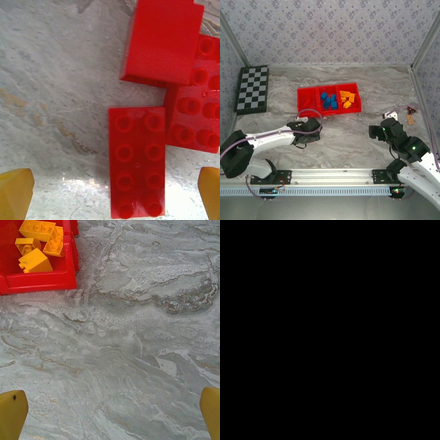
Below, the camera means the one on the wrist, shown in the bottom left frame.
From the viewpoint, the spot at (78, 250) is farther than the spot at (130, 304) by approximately 4.8 cm.
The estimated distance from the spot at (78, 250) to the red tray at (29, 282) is 12.5 cm.
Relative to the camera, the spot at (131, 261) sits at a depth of 32.8 cm.
